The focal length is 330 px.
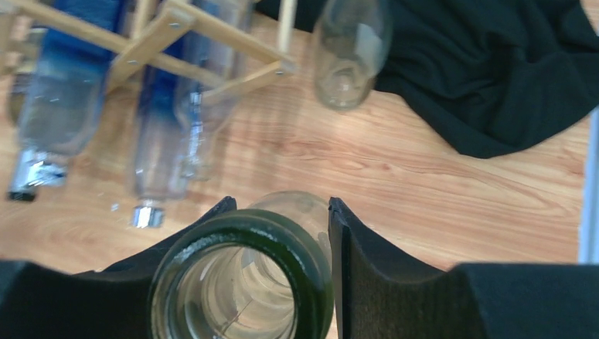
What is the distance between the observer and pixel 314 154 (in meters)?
0.47

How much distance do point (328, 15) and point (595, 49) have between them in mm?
342

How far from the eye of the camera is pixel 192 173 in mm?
409

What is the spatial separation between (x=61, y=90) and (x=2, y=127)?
28.0 centimetres

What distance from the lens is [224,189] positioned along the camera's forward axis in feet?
1.52

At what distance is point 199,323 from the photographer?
91mm

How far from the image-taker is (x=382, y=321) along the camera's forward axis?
0.201ft

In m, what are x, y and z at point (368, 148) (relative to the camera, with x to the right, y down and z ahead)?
(0.096, -0.029, 0.465)

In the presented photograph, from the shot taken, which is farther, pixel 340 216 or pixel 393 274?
pixel 340 216

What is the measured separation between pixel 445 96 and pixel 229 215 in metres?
0.41

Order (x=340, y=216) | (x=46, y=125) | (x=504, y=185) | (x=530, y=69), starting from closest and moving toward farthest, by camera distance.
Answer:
(x=340, y=216) → (x=46, y=125) → (x=530, y=69) → (x=504, y=185)

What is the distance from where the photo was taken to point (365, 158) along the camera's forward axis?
1.520 ft

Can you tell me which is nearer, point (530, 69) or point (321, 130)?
point (530, 69)

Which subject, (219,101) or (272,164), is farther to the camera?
(272,164)

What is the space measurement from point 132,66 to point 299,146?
9.05 inches

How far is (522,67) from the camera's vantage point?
14.81 inches

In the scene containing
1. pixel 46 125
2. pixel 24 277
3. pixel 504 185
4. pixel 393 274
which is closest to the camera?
pixel 24 277

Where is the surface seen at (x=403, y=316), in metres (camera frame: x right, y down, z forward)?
(0.017, 0.024, 0.054)

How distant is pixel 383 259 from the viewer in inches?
3.16

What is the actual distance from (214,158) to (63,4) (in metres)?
0.24

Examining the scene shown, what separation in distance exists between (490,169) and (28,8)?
1.762 ft

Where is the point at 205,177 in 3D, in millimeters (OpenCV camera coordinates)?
(-129, 11, 454)

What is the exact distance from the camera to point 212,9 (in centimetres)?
35.0
